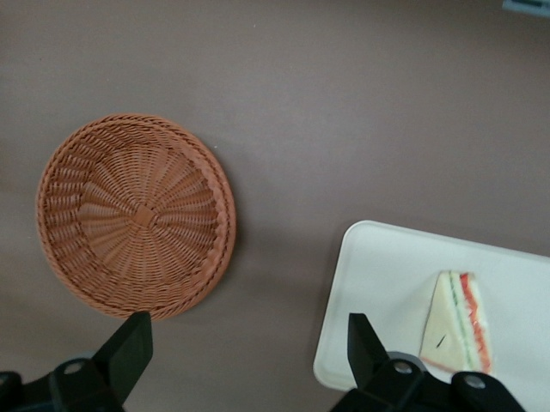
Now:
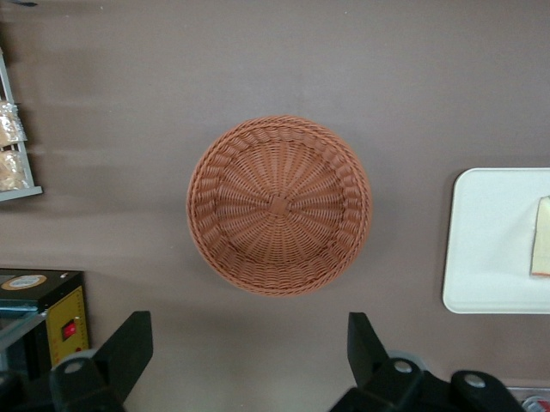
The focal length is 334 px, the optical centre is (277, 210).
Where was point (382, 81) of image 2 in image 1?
[282, 105]
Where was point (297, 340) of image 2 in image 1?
[145, 376]
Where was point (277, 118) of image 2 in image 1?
[147, 117]
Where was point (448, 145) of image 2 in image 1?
[344, 189]
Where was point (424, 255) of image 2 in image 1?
[301, 309]
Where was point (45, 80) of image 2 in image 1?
out of view
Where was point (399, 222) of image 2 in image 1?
[277, 265]
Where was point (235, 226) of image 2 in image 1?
[97, 228]
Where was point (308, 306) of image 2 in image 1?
[163, 339]
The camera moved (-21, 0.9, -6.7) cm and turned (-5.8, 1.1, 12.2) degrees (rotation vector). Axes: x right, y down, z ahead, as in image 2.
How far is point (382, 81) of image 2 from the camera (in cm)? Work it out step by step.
Match in image 1: (282, 105)
Lens distortion: small
With the camera's turn undone = (282, 105) rotated by (5.8, -1.1, -12.2) degrees = (249, 69)
Disparity in x = 249 - 382 = -133 px
Pixels from centre = 249 - 277 = -28 px
Depth = (focal length × move right - pixels from centre × move ahead) / disparity = (334 × (-21) - (-28) × (-6.7)) / (-133) = (-7014 - 187.6) / (-133) = -7201.6 / (-133) = 54.1 cm
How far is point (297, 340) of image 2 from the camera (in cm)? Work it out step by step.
Match in image 1: (145, 376)
Lens distortion: small
With the camera's turn undone = (145, 376) rotated by (5.8, -1.1, -12.2) degrees = (177, 360)
Disparity in x = 177 - 297 = -120 px
Pixels from centre = 177 - 277 = -100 px
Depth = (focal length × move right - pixels from centre × move ahead) / disparity = (334 × (-21) - (-100) × (-6.7)) / (-120) = (-7014 - 670) / (-120) = -7684 / (-120) = 64.0 cm
